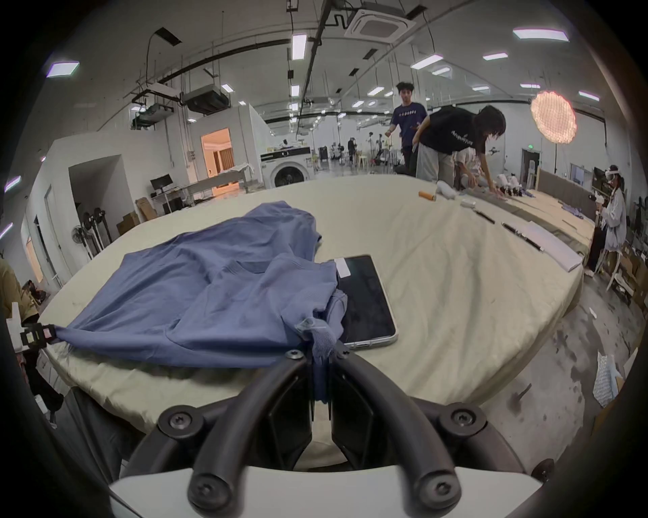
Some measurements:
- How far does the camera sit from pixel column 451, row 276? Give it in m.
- around 0.229 m
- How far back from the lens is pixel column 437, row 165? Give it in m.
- around 1.443 m
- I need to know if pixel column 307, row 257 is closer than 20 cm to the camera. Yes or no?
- no
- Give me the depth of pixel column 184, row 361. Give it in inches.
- around 4.0 in
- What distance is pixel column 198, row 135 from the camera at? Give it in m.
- around 4.961 m
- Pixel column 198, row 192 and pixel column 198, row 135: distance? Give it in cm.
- around 556.9 cm
